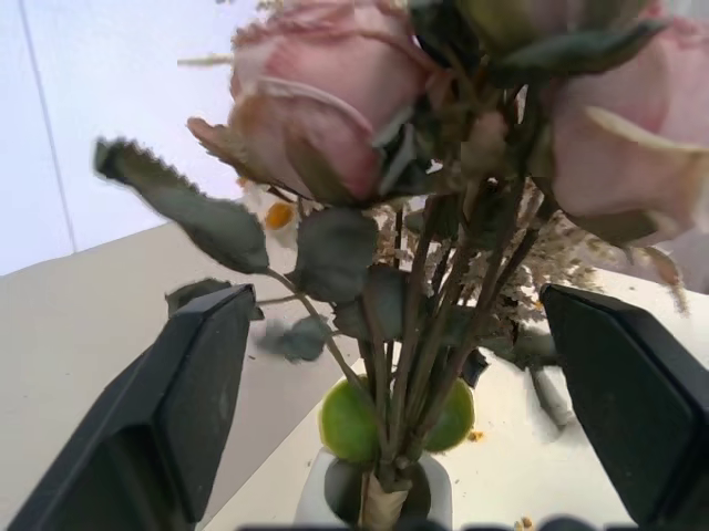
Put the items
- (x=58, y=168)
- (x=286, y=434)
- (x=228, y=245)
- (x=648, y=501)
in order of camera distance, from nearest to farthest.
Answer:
(x=648, y=501) < (x=228, y=245) < (x=286, y=434) < (x=58, y=168)

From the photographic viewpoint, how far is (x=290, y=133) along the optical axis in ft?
0.261

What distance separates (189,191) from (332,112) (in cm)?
4.6

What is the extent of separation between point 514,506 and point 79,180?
22.89 inches

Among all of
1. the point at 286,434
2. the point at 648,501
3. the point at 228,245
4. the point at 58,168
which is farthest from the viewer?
the point at 58,168

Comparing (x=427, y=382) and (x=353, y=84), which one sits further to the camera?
(x=427, y=382)

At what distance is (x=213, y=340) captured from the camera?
78 millimetres

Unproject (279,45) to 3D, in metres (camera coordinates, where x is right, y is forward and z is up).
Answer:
(-0.013, 0.077, 0.040)

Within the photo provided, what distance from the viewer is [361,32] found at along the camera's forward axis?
75mm

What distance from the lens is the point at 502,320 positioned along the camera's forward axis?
12.2cm

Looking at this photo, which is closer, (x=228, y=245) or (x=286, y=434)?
(x=228, y=245)

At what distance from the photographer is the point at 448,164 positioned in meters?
0.082

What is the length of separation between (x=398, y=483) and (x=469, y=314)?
2.23 inches

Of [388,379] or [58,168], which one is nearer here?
[388,379]

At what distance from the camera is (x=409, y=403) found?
11.4 cm

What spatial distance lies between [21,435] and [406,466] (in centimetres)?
31.3

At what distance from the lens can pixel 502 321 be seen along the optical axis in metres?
0.122

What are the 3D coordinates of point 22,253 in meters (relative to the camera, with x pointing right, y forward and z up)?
(-0.390, 0.505, 0.018)

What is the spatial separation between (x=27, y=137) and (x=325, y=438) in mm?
529

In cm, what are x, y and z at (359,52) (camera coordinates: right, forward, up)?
(0.1, 7.5, 3.8)

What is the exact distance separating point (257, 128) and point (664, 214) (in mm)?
73

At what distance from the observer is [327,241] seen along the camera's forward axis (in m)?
0.090

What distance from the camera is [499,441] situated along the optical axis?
326 millimetres
